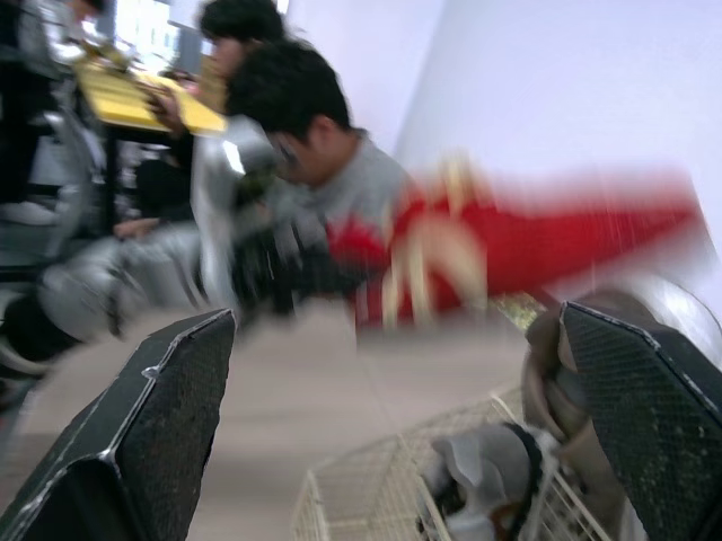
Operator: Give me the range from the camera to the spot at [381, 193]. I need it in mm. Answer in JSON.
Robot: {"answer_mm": 883}
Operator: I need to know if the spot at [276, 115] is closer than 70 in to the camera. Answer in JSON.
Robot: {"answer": true}
